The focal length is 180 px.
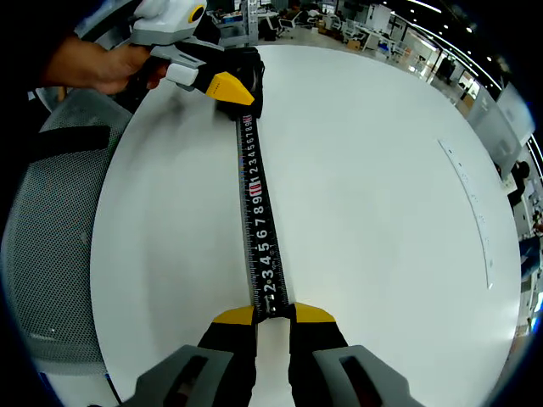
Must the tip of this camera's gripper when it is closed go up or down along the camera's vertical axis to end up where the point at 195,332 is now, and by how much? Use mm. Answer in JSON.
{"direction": "down", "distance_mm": 33}

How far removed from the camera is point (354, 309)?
122 millimetres

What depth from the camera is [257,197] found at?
137 mm

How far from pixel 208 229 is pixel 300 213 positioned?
0.080 meters

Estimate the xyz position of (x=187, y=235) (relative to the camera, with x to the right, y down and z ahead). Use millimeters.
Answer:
(-75, 17, 144)

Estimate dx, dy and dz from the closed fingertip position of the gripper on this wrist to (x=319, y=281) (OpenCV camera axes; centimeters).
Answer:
(3.2, -1.0, 0.6)

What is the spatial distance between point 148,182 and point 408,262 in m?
0.285

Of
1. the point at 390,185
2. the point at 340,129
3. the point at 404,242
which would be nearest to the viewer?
the point at 404,242

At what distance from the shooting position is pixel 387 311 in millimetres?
120

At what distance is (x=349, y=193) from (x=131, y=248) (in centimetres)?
22.3

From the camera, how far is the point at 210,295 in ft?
0.415

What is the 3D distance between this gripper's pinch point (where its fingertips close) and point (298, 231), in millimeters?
56

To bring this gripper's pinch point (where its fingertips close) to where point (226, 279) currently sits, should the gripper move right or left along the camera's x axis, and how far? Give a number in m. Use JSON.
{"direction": "left", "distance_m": 0.042}

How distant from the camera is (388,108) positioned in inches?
8.61

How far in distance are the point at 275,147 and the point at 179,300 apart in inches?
6.77

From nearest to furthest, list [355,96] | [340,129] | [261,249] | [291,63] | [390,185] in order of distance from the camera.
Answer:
1. [261,249]
2. [390,185]
3. [340,129]
4. [355,96]
5. [291,63]

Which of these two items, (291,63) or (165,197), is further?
(291,63)

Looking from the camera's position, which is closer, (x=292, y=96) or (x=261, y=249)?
(x=261, y=249)

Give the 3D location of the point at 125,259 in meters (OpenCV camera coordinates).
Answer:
(-0.150, 0.044, 0.133)

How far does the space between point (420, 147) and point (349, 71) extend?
0.734ft

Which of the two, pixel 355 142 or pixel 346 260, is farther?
pixel 355 142

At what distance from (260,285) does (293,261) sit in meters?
0.037

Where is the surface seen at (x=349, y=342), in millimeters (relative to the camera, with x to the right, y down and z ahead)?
(63, 105, 112)

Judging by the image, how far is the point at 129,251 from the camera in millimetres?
136

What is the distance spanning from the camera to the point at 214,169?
0.550ft

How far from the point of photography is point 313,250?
0.459 ft

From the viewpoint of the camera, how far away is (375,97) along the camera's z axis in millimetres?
227
